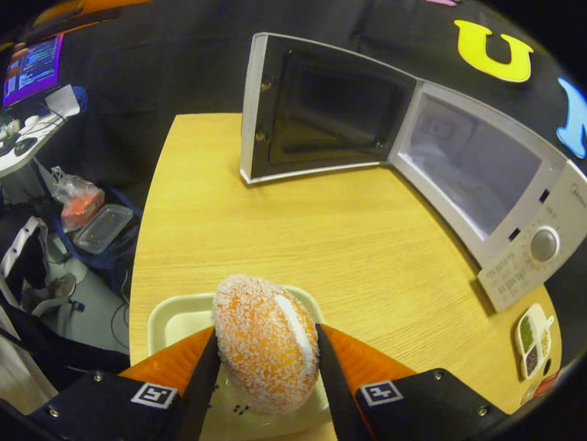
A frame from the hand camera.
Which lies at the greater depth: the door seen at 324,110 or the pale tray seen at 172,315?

door

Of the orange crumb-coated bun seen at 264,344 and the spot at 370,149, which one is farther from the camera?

spot at 370,149

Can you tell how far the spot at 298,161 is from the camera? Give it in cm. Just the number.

36.1

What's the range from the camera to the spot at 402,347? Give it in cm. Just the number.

20.8

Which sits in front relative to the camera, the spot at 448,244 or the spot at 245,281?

spot at 245,281

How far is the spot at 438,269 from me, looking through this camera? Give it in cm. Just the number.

30.6

